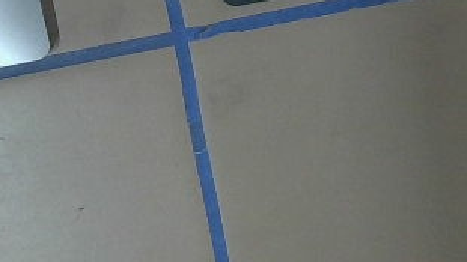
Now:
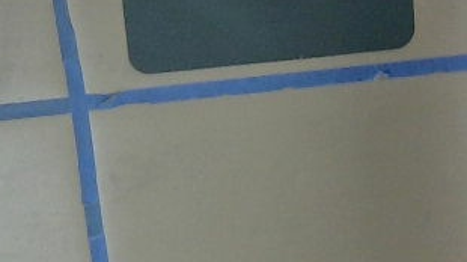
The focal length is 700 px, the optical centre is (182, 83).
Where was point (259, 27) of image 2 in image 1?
out of view
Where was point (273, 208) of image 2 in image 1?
[349, 113]
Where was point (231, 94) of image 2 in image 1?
[307, 16]
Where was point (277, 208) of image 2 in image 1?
[352, 112]
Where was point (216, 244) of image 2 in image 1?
[302, 149]
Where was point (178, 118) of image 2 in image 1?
[264, 41]
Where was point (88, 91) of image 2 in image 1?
[187, 24]
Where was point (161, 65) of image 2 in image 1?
out of view
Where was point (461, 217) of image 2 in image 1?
out of view
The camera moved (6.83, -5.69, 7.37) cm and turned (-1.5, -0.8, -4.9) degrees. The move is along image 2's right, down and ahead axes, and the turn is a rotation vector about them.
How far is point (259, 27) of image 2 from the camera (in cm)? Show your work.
Same point in image 1: out of view, so can't triangulate
Depth by eye ≈ 39.5 cm
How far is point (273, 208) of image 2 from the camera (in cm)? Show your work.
Same point in image 1: (349, 113)
Lens distortion: small
Without the rotation = (349, 113) rotated by (1.5, 0.8, 4.9) degrees = (357, 109)
Parallax in y = 109 − 208 = -99 px
Pixels from centre = 109 − 83 = 26 px
Depth = (focal length × move down − pixels from centre × move ahead) ÷ parallax = (700 × (-5.69) − 26 × 7.37) ÷ (-99) = (-3983 − 191.62) ÷ (-99) = -4174.62 ÷ (-99) = 42.2 cm
